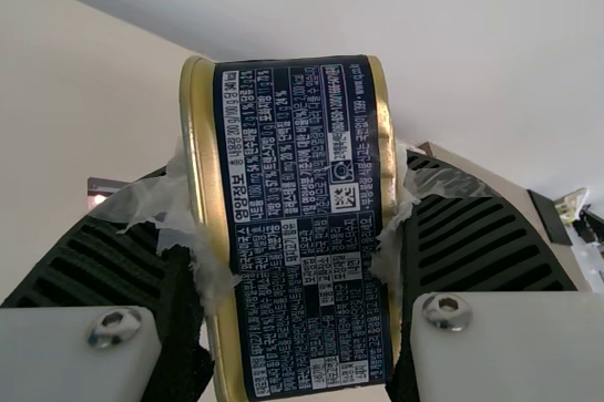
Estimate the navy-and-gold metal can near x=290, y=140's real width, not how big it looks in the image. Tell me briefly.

Around 43 mm, I'd say.

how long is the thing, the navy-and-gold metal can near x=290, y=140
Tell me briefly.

I make the navy-and-gold metal can near x=290, y=140 about 81 mm.

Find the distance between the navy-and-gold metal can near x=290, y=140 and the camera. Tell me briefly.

Its depth is about 99 mm.

